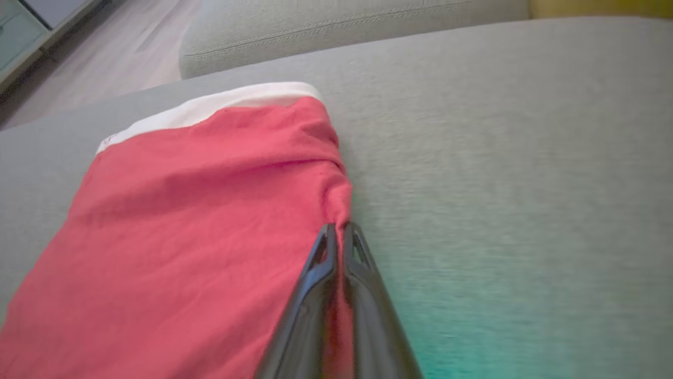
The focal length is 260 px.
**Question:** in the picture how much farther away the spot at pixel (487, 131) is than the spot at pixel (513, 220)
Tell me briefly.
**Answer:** Just about 3 cm.

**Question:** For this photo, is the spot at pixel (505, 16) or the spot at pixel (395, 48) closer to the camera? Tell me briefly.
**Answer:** I'd say the spot at pixel (395, 48).

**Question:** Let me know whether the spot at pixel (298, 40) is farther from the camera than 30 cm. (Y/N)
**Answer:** Y

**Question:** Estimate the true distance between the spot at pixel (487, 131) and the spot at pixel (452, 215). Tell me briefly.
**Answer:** Close to 6 cm.

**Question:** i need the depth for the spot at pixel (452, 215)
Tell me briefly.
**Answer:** Somewhere near 13 cm.

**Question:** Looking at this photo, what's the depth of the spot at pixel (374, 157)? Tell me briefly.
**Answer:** Its depth is about 16 cm.

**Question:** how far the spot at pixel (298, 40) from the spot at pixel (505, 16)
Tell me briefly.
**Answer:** Close to 28 cm.

